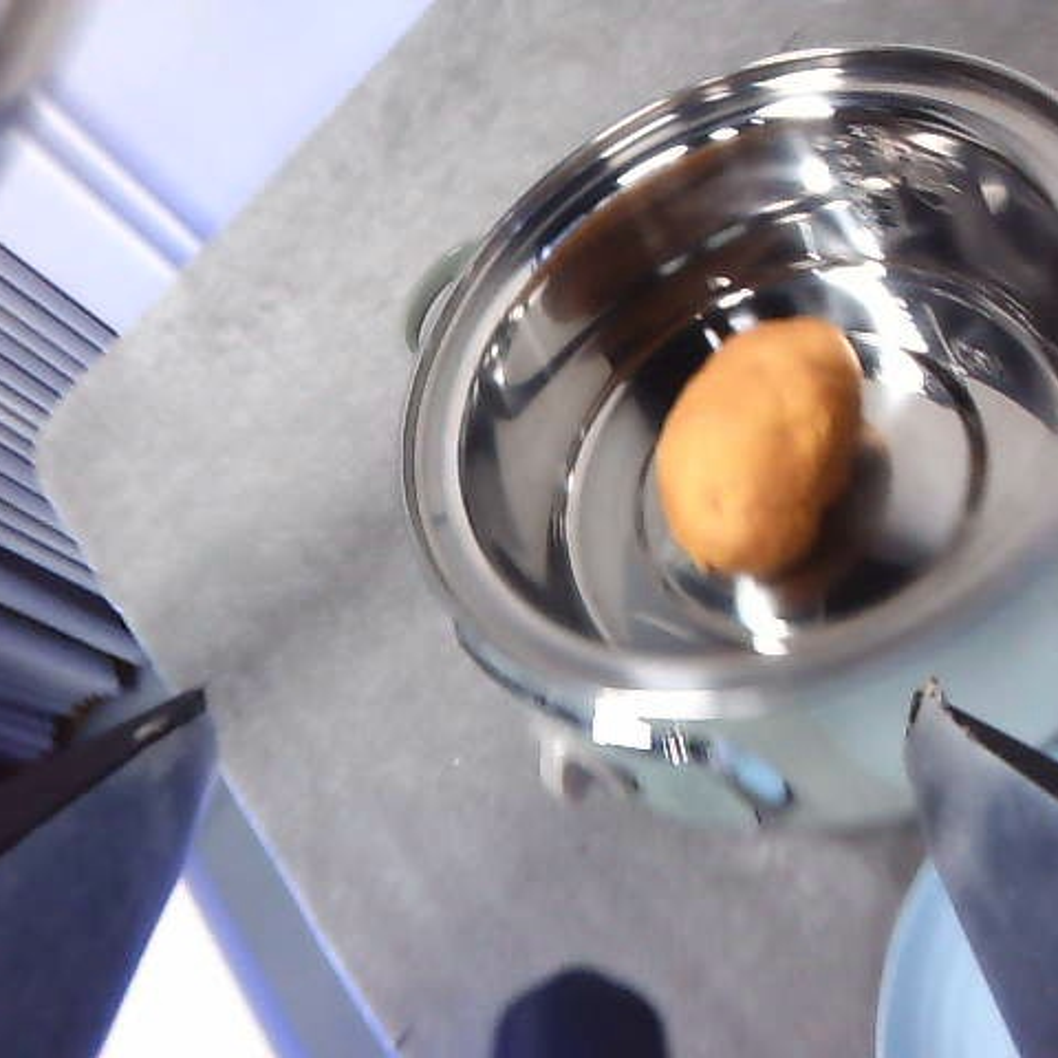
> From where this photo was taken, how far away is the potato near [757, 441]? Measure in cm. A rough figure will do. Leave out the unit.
32
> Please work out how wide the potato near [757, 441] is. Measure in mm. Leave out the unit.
66
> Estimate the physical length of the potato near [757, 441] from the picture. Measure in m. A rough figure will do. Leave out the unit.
0.09
